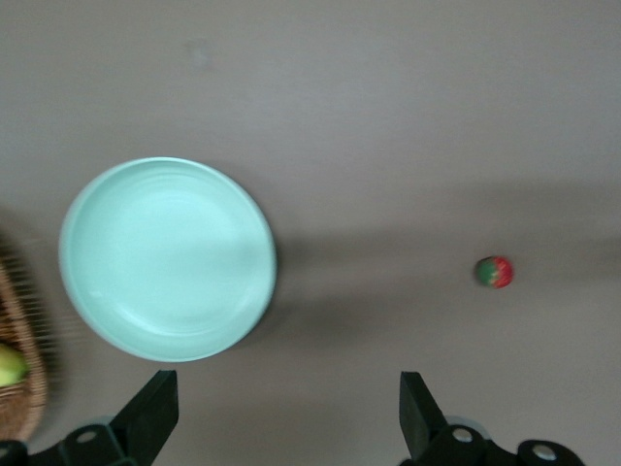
Q: Which side of centre, right or left, is the only one the pale mint-green plate at [169, 252] is absent from?
A: right
Q: Within the frame, could more equal-width items be lined up side by side to the right of the wicker basket at [22, 400] than to its left?
A: yes
Q: If the photo were flipped vertically, which side would the pale mint-green plate at [169, 252] be on, right or left?
A: left
